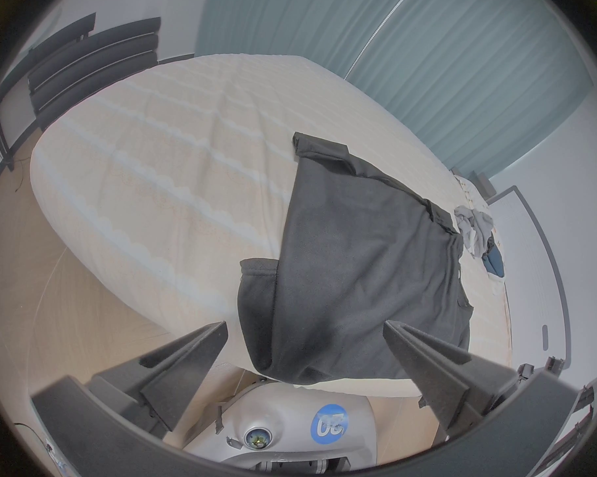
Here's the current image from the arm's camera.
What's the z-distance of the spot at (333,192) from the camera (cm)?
24.4
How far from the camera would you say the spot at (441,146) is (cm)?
113.7
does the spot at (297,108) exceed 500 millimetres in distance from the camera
No.
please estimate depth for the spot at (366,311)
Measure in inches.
7.2
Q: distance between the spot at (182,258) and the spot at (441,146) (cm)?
193.0
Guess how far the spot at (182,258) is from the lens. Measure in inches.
5.4
